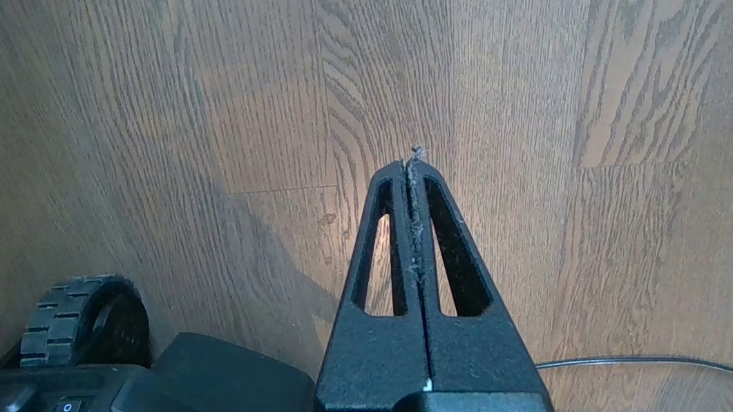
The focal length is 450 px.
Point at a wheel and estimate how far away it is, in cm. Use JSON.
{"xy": [87, 328], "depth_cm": 44.1}
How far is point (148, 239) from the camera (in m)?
0.514
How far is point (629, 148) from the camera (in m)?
0.456
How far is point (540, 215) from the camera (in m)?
0.487
